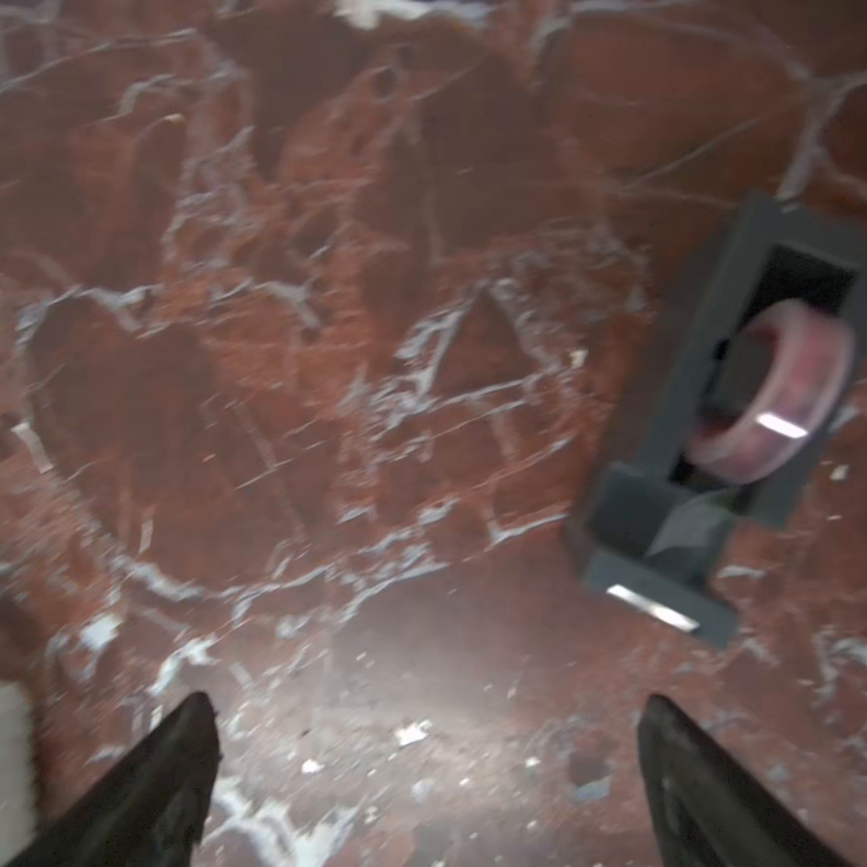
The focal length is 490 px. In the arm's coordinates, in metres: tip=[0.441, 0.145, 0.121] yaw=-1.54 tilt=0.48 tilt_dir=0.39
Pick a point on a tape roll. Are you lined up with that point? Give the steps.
Tape roll: at (743, 449)
Going straight down, the gripper lands at: (472, 561)
Gap right in the picture ≈ 0.077 m
Gap up in the picture ≈ 0.048 m
Picture right, in the arm's axes = (cos(yaw), sin(yaw)) = (cos(-1.54), sin(-1.54)) = (0.031, -1.000)
Picture up, in the arm's axes = (-sin(yaw), cos(yaw)) = (1.000, 0.031)
Move = gap right × picture right + gap up × picture up = 0.077 × (0.031, -1.000) + 0.048 × (1.000, 0.031) = (0.050, -0.076) m
New position = tip + move = (0.441, 0.145) + (0.050, -0.076) = (0.491, 0.069) m
Distance to move = √(0.050² + (-0.076)²) = 0.091 m
Lined up (within 0.02 m)? 0.091 ≥ 0.02, so no
